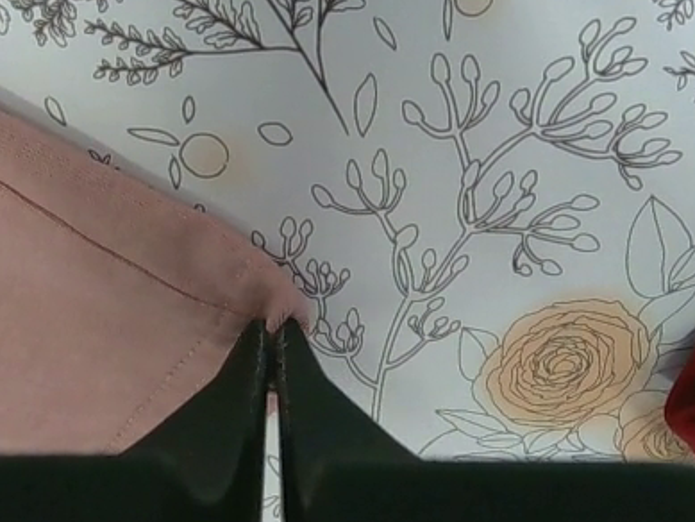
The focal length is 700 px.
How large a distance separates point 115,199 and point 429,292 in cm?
6.8

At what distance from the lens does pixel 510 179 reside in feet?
0.457

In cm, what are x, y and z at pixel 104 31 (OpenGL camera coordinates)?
(-4.1, 3.9, -11.4)

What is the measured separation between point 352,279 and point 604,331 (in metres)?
0.060

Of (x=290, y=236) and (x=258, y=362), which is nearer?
(x=258, y=362)

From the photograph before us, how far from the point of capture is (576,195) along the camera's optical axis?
143 mm

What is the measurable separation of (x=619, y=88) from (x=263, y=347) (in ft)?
0.264

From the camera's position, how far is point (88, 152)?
12.7cm

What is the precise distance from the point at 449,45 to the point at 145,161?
5.9 centimetres

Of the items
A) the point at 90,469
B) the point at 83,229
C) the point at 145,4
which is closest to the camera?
the point at 90,469

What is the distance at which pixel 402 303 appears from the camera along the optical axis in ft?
0.501

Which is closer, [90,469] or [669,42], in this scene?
[90,469]

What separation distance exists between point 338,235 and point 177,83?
0.143 feet

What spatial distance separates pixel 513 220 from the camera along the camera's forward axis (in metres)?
0.145

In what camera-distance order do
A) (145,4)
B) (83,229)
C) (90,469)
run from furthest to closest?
(83,229) → (145,4) → (90,469)

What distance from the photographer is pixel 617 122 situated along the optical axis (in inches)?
5.34

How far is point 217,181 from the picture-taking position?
13.2 centimetres

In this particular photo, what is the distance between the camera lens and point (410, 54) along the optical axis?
0.123 metres

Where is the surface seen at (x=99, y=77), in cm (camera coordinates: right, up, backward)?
(-4.3, 3.2, -11.8)

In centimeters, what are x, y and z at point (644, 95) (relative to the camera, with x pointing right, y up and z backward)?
(5.4, 3.0, -13.3)

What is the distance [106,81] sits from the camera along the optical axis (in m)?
0.119

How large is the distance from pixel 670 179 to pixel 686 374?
0.047 metres

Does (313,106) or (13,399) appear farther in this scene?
(13,399)
